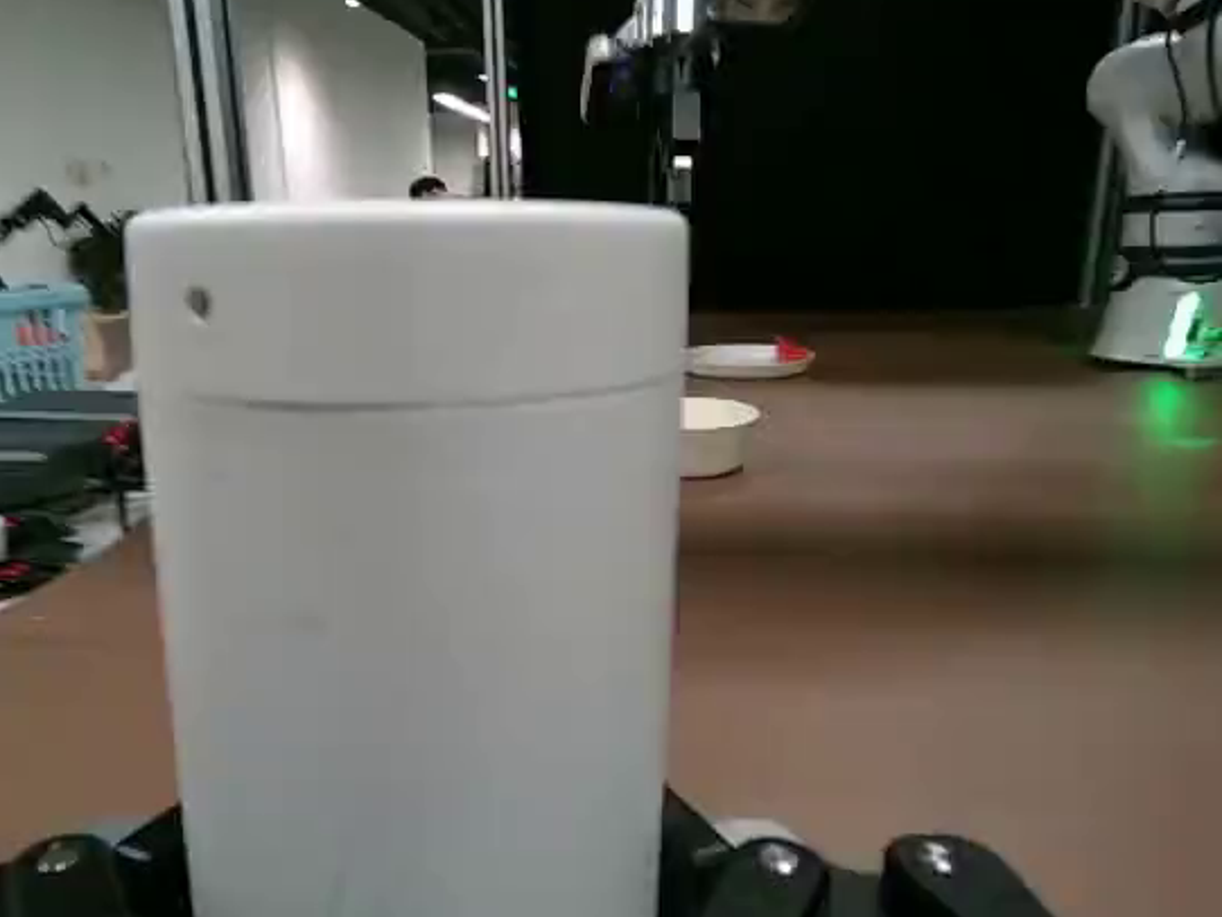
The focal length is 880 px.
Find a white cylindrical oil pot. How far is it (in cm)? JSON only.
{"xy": [421, 590], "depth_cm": 7.5}
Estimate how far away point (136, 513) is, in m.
0.708
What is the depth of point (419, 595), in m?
0.075
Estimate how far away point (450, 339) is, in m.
0.070
